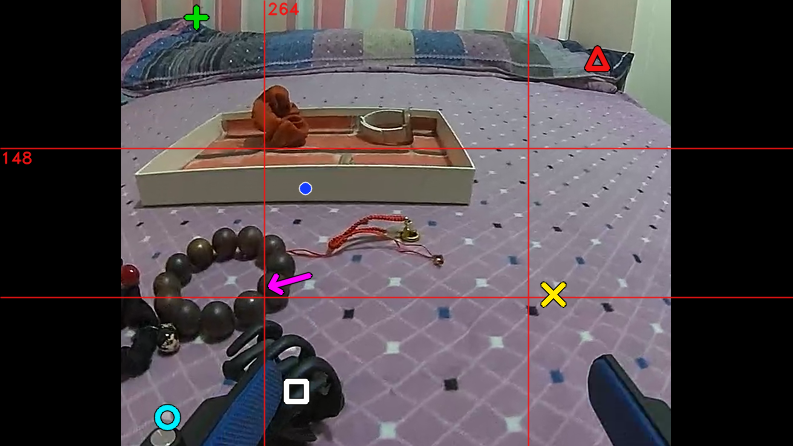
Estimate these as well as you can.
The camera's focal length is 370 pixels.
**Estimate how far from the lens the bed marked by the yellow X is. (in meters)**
About 0.22 metres.

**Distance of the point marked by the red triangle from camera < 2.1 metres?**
Yes.

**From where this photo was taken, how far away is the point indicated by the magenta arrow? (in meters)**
About 0.20 metres.

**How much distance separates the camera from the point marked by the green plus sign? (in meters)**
About 1.53 metres.

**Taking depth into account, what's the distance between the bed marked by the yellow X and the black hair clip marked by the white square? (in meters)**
About 0.17 metres.

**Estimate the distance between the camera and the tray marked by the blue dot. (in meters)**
About 0.32 metres.

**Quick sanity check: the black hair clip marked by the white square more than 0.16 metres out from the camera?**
No.

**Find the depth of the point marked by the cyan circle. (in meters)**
About 0.13 metres.

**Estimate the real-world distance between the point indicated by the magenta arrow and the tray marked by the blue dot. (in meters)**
About 0.14 metres.

